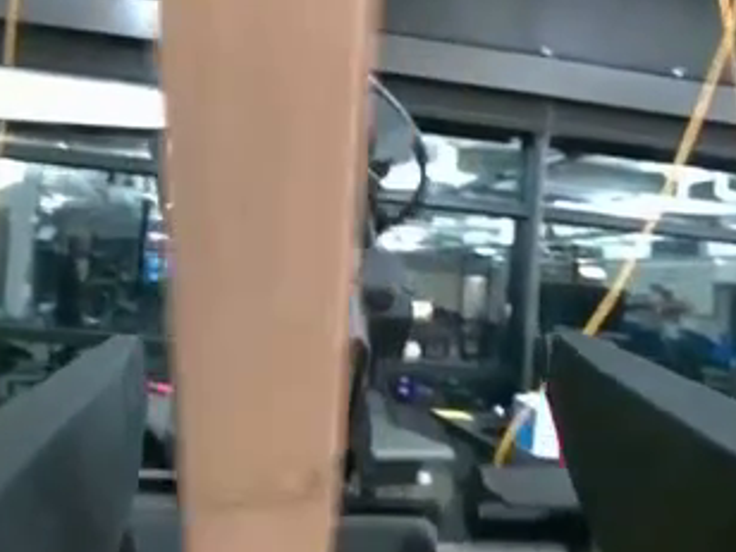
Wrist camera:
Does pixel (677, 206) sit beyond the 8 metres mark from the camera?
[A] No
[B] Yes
[A]
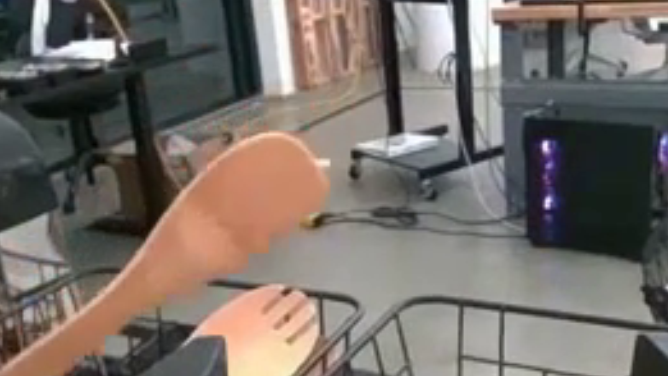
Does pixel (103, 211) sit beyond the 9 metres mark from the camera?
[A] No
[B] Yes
[A]
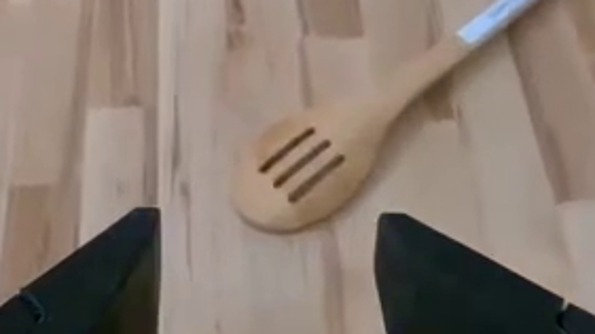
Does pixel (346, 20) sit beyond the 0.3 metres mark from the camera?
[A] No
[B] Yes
[B]
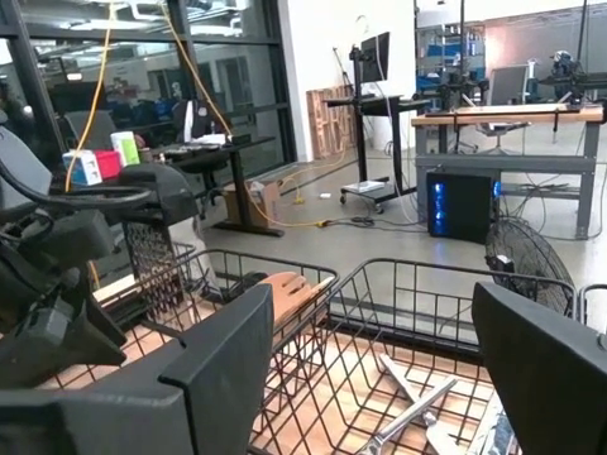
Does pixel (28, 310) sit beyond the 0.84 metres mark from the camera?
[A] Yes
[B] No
[B]
